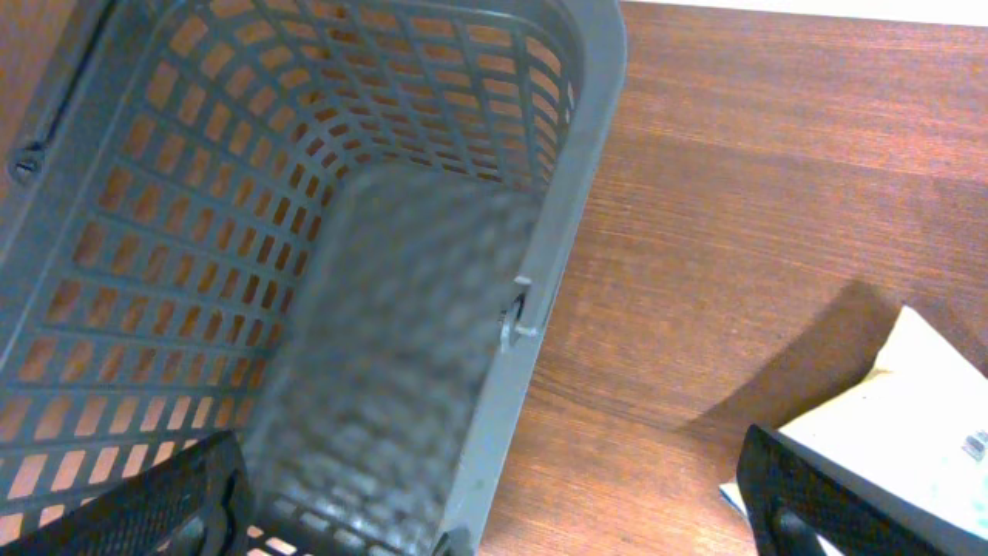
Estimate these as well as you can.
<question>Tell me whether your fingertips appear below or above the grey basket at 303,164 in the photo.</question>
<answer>below</answer>
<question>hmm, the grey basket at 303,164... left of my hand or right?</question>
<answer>left</answer>
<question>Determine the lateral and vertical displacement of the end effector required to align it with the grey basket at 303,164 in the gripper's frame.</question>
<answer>174 mm left / 34 mm down</answer>
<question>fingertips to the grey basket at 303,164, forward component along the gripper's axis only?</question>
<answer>383 mm</answer>
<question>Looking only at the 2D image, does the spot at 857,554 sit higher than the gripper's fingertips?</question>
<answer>no</answer>
